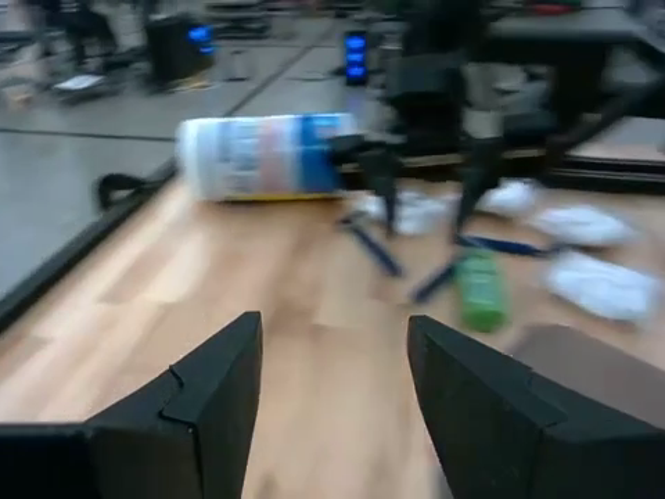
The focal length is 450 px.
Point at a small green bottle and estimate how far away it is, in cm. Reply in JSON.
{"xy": [477, 272], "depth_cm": 41.5}
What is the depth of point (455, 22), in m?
0.360
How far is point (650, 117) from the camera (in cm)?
76.1
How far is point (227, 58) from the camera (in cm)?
484.7
